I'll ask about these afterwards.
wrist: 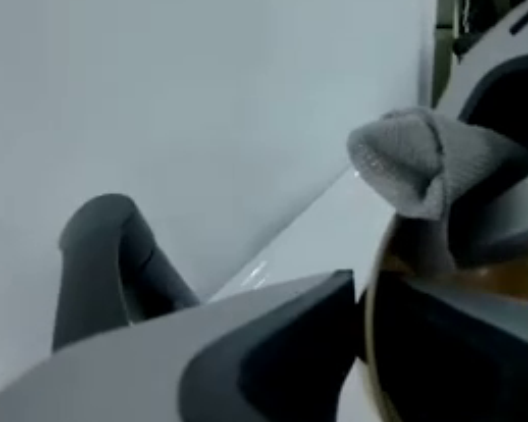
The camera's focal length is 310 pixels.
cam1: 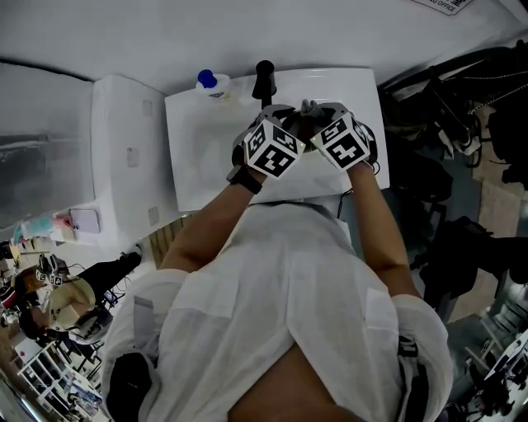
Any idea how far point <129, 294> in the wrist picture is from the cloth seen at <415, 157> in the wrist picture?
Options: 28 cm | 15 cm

15 cm

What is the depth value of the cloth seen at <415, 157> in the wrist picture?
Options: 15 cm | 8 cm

8 cm

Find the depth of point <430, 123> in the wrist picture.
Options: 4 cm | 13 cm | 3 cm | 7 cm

7 cm

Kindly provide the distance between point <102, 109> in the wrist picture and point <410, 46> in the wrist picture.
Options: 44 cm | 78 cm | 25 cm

44 cm

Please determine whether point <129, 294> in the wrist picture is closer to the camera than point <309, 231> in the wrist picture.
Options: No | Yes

Yes

